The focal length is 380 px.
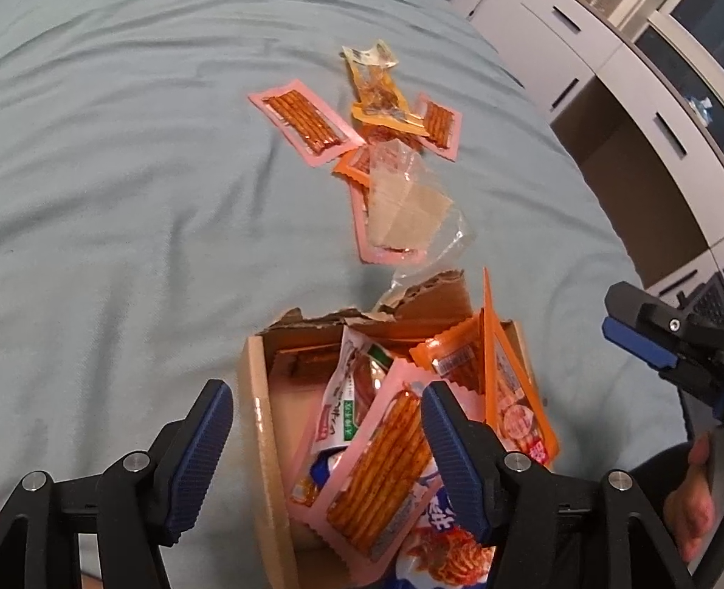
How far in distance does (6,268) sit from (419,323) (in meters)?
0.277

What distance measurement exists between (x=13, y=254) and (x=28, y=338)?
0.065 m

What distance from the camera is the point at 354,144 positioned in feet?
1.107

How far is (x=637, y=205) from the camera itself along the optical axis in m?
1.096

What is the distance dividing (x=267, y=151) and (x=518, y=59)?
4.199 ft

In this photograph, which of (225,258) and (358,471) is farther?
(225,258)

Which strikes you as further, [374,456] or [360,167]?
[360,167]

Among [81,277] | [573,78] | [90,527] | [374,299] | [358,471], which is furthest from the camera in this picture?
[573,78]

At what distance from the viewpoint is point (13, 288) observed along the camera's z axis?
169 mm

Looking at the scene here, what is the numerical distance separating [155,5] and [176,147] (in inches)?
11.91

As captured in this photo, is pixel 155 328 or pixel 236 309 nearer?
pixel 155 328

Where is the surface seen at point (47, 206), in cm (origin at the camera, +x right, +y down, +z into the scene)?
(-22.8, -6.4, 19.7)

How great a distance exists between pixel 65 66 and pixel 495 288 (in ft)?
1.627

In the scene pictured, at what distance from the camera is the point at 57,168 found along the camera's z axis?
0.210 m

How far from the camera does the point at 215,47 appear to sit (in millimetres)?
331

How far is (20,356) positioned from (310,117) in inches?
12.46

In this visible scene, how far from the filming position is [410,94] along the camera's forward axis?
0.420 meters

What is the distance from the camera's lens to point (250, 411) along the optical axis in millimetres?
158

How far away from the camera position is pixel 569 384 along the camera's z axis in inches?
12.98

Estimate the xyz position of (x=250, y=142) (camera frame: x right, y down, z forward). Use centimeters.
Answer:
(-9.3, -13.0, 29.3)

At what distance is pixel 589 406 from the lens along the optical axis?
13.03 inches

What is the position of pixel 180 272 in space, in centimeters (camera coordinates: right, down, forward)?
(-11.9, -1.4, 22.7)

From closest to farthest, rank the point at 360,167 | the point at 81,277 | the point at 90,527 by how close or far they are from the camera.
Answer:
1. the point at 90,527
2. the point at 81,277
3. the point at 360,167
